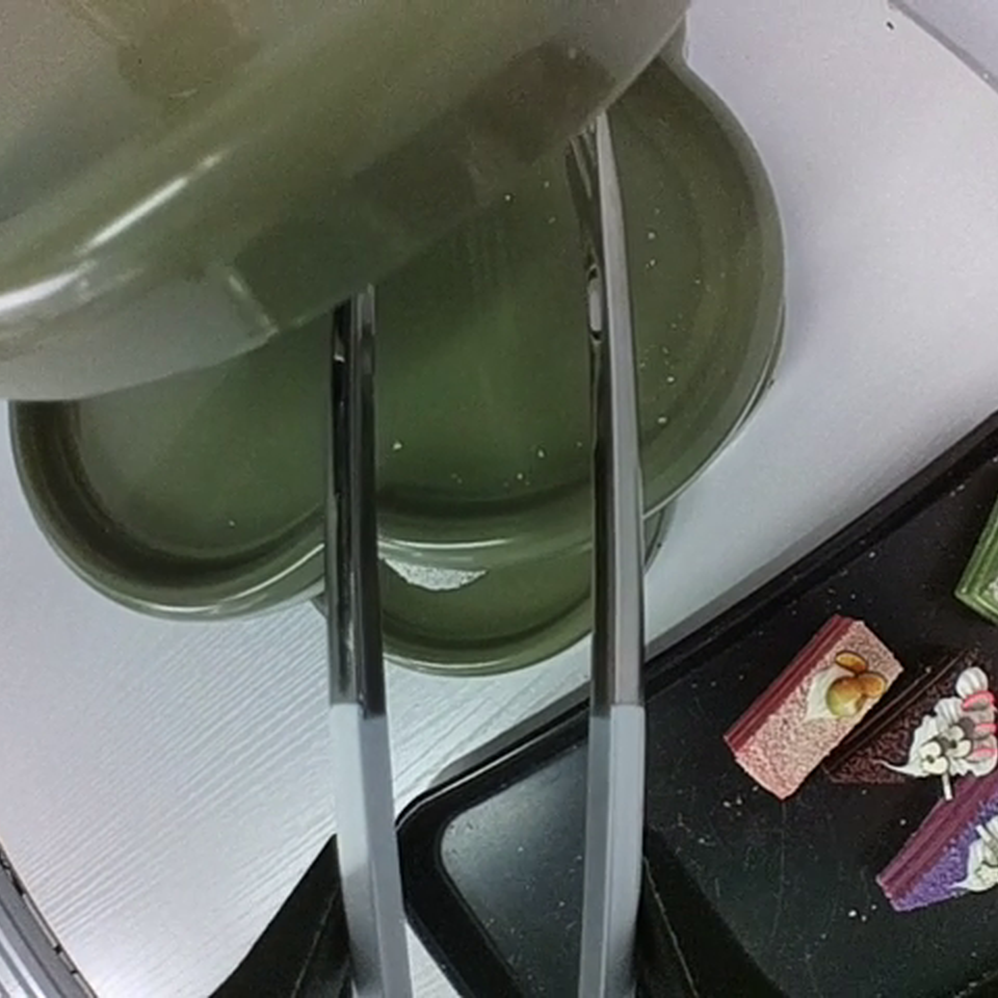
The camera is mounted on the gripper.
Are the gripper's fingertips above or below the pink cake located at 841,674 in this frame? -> below
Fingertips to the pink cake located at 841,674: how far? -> 173 millimetres
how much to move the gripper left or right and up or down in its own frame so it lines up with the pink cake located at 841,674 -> 118 millimetres right / 63 millimetres down
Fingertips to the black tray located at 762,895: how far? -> 221 millimetres
